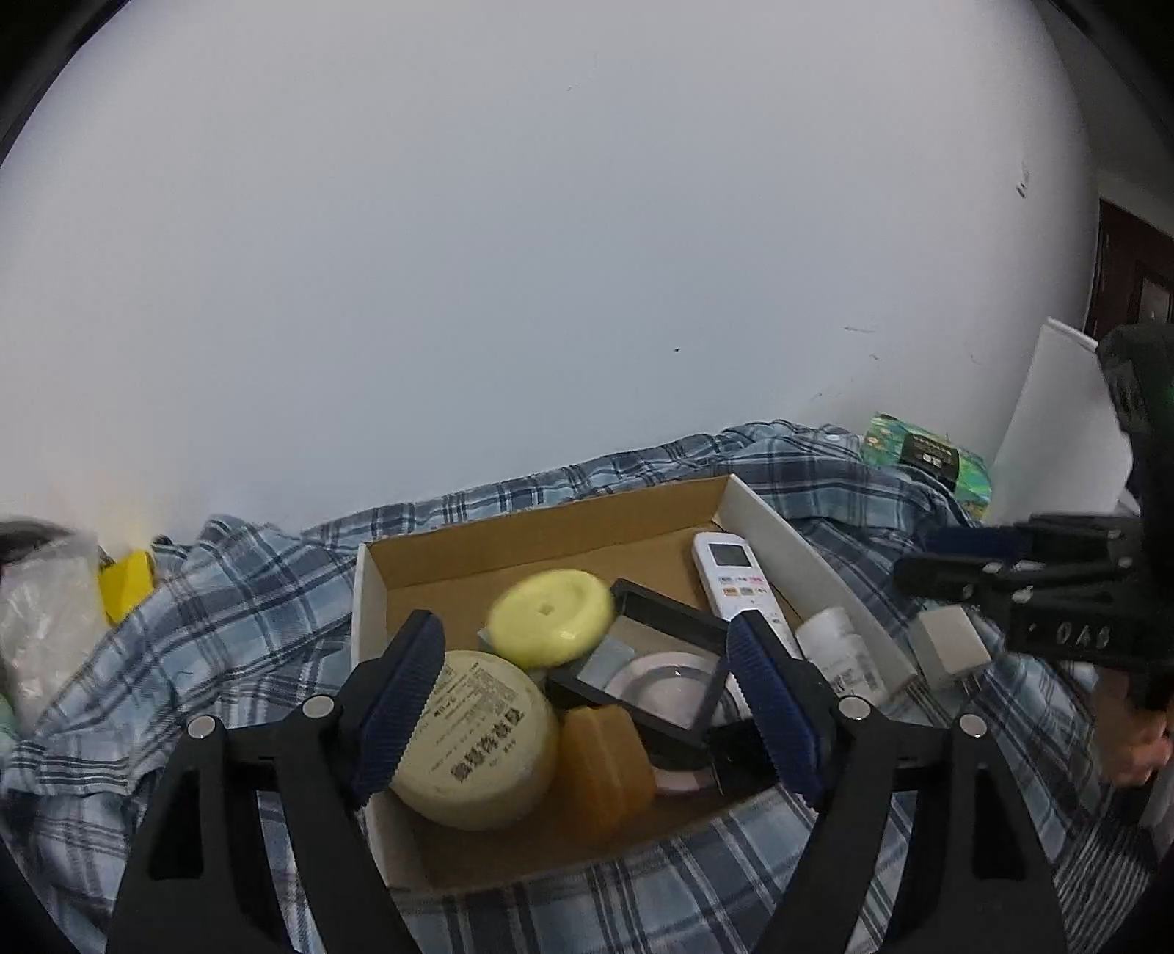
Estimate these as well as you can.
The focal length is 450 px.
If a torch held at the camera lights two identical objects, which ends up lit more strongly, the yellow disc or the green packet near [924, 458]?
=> the yellow disc
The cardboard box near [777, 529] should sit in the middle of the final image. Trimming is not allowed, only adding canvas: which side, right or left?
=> right
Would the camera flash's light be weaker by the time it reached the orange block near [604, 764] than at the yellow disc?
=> no
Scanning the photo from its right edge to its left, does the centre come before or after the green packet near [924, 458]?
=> after
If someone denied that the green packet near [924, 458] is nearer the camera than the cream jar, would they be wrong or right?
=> right
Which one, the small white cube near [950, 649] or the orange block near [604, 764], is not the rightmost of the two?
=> the orange block
